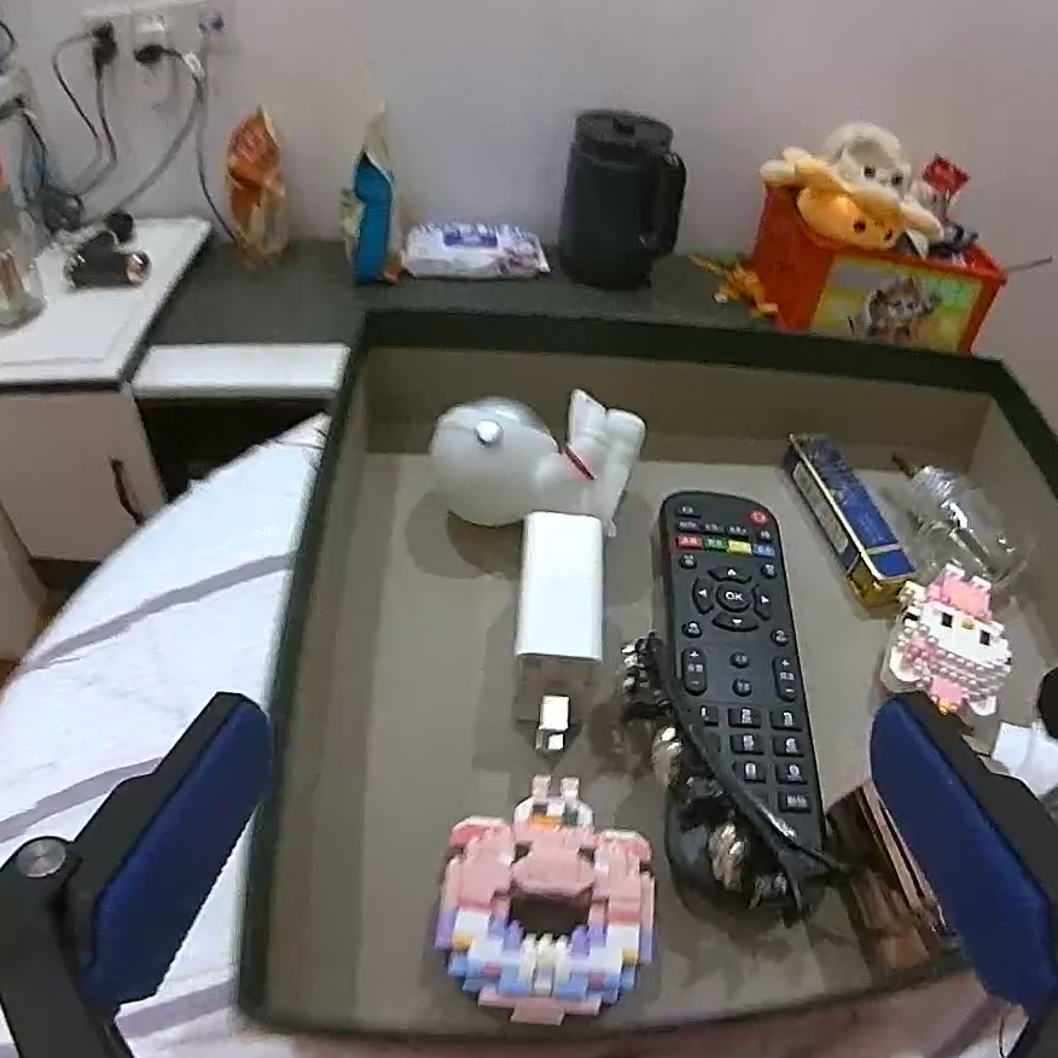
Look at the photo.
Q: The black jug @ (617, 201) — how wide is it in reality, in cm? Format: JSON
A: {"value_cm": 15.9}
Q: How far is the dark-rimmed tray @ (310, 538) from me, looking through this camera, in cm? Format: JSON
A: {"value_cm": 19.6}
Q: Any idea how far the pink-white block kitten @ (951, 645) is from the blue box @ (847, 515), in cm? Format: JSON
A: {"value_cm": 7.0}
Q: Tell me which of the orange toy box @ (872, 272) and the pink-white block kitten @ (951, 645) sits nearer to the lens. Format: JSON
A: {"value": "pink-white block kitten"}
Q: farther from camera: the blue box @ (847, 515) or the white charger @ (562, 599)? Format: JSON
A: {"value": "blue box"}
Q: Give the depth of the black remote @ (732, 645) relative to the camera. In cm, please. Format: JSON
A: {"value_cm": 22.3}
